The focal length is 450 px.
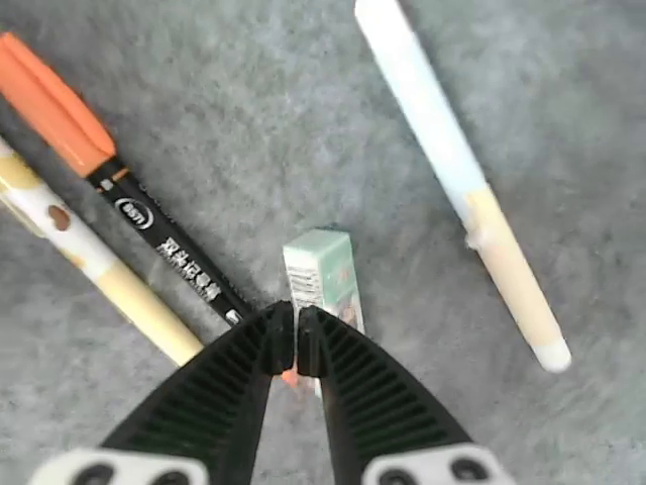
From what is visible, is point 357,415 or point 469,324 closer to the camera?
point 357,415

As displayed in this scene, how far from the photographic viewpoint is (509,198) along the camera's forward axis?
0.15 meters

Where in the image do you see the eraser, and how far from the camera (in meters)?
(321, 268), 0.136 meters

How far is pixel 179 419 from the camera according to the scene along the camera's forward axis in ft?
0.27

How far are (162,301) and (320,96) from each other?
0.280 feet

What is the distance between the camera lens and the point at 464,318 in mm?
167

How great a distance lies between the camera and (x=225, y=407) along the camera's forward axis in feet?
0.29

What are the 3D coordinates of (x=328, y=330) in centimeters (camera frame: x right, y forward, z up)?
(-0.1, 11.9, -2.3)

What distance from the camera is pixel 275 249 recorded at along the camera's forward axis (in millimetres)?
153

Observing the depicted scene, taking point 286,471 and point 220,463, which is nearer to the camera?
point 220,463

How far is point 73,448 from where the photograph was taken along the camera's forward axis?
17.9 cm

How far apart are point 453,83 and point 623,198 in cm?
7.1

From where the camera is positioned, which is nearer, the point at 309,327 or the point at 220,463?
the point at 220,463

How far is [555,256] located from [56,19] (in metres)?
0.17

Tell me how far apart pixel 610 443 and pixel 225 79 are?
0.683 feet

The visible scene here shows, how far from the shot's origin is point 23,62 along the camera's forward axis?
4.79 inches

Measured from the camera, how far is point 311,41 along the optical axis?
0.13 m

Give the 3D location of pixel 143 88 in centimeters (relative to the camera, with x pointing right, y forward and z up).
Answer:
(-5.4, 13.2, 4.5)
